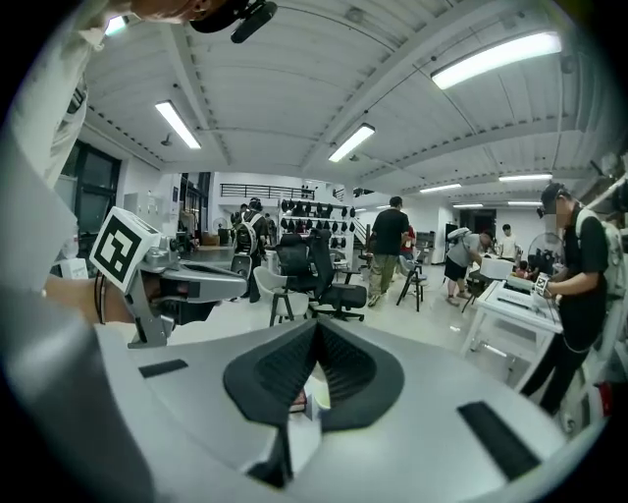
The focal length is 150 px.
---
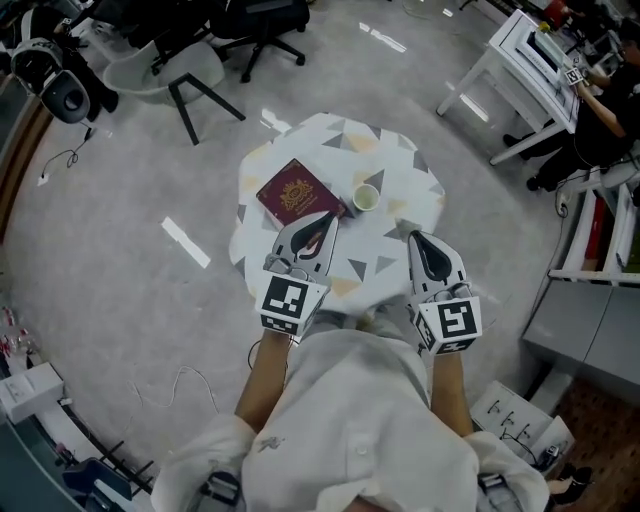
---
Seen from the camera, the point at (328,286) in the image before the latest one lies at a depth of 1.8 metres.
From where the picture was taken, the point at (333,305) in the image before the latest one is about 1.5 metres away.
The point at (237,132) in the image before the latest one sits 2.0 metres from the camera.
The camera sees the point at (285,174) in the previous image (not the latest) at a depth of 3.7 metres.
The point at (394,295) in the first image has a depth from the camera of 2.6 metres.
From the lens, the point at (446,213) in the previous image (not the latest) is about 4.4 metres away.
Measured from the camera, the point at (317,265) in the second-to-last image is 1.5 metres away.
